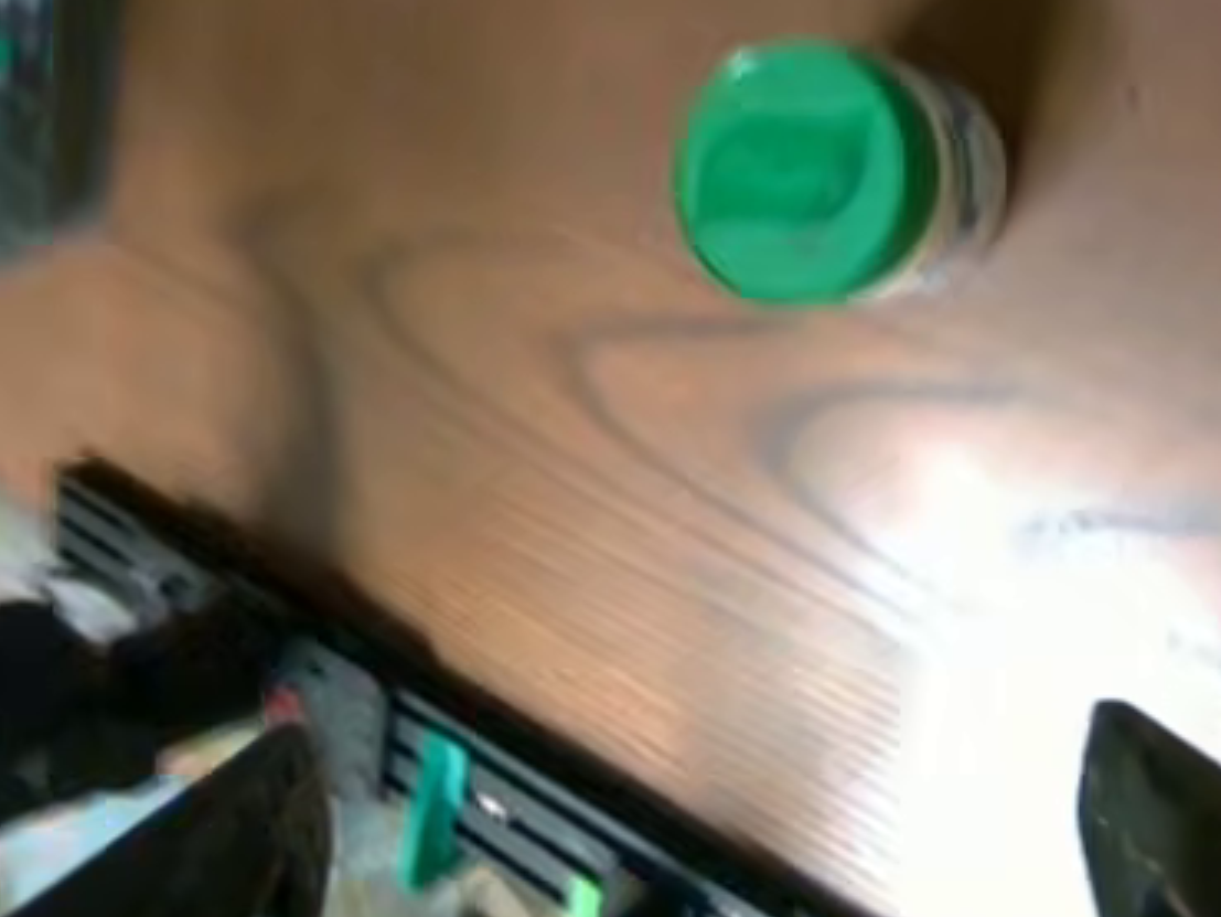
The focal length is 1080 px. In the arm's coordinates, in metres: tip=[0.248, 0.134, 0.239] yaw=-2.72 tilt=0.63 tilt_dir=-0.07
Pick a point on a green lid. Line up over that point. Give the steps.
Green lid: at (809, 150)
Going straight down, the gripper lands at: (1167, 430)
Gap right in the picture: about -0.073 m
Gap up in the picture: about 0.074 m
Picture right, in the arm's axes = (cos(yaw), sin(yaw)) = (cos(-2.72), sin(-2.72)) = (-0.912, -0.409)
Picture up, in the arm's axes = (-sin(yaw), cos(yaw)) = (0.409, -0.912)
Move = gap right * picture right + gap up * picture up = -0.073 * (-0.912, -0.409) + 0.074 * (0.409, -0.912) = (0.097, -0.038) m
New position = tip + move = (0.248, 0.134) + (0.097, -0.038) = (0.345, 0.096) m
Length of the move = sqrt(0.097^2 + (-0.038)^2) = 0.104 m
Already lined up (within 0.02 m)? 0.104 >= 0.02, so no
